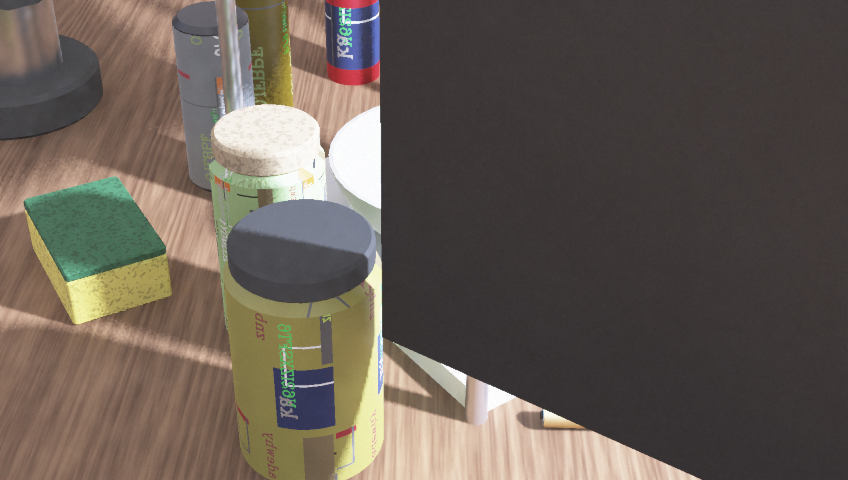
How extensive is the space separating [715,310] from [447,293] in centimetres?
13.3

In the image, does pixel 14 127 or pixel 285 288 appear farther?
pixel 14 127

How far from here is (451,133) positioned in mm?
500

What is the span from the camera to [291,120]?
2.229 feet

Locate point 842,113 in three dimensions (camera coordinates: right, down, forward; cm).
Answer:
(14.1, -4.3, 39.7)

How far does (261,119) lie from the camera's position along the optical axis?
2.230 feet

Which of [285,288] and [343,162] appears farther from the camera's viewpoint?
[343,162]

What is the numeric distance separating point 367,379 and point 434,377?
10.8 centimetres

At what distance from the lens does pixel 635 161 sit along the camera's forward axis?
0.454 metres

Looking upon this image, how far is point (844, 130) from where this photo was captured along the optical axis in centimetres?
39.9

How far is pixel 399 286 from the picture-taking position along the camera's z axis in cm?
56.4

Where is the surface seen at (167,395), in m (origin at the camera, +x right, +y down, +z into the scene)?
(-0.152, 0.092, 0.696)

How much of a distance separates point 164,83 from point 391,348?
41.4 centimetres

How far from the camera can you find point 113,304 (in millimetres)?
754

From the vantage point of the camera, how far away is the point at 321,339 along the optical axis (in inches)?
22.59

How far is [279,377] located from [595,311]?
0.173 m

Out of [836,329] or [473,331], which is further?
[473,331]
